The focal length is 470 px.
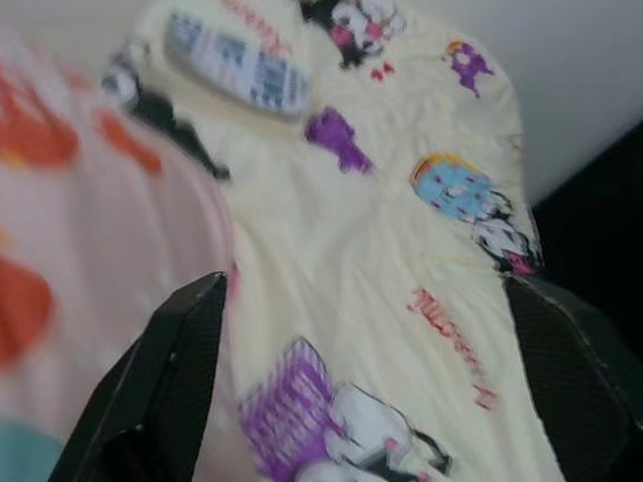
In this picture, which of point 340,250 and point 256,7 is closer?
point 340,250

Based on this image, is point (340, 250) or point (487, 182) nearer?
point (340, 250)

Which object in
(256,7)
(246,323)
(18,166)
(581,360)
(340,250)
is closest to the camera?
(581,360)

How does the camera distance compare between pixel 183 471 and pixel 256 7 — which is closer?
pixel 183 471

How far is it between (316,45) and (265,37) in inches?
3.27

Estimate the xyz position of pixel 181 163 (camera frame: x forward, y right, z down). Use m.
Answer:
(0.359, -0.108, -0.061)

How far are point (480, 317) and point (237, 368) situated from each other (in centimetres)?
30.7

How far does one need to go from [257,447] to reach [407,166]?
42.4 cm

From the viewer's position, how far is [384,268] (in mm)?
512

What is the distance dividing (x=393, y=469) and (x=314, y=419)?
8.3 centimetres

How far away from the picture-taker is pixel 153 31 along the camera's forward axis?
557 mm

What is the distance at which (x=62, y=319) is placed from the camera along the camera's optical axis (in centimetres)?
23.7

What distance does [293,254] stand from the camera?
0.457m

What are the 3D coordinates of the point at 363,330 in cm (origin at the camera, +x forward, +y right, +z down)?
(45.0, 4.1, 8.6)

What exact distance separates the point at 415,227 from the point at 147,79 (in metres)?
0.359

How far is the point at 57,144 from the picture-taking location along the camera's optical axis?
0.279m

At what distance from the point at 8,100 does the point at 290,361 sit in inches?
10.51

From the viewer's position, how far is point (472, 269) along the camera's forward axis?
23.07 inches

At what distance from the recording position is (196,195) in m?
0.351

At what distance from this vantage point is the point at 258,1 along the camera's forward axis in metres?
0.659

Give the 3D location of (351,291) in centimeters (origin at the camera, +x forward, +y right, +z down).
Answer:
(47.1, 3.1, 5.1)

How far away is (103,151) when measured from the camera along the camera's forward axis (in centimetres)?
30.1

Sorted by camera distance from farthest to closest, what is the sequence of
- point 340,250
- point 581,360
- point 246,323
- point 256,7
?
point 256,7 > point 340,250 > point 246,323 > point 581,360
